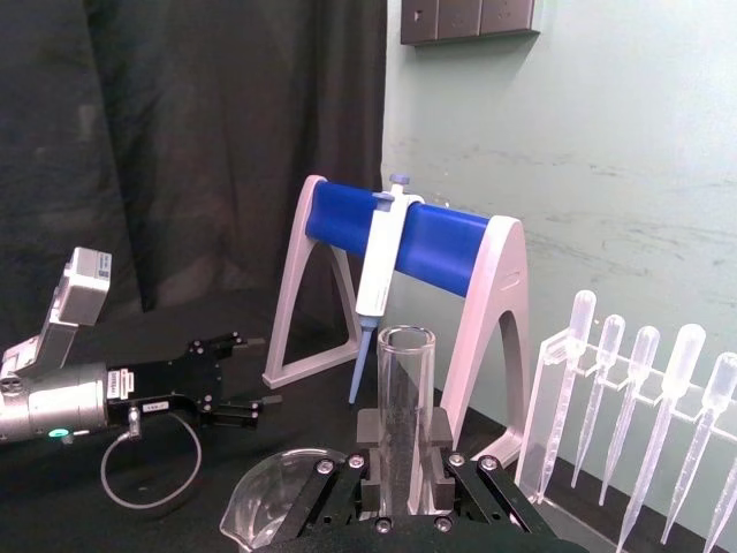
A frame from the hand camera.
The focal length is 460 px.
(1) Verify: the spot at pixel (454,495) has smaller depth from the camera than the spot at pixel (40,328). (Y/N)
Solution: Y
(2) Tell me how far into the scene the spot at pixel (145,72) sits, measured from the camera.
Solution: 692 millimetres
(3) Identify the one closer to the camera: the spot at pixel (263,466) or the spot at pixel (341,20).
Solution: The spot at pixel (263,466)
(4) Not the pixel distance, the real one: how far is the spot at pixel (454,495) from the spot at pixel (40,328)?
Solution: 796 millimetres
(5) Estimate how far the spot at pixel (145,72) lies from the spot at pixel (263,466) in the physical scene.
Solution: 644 millimetres
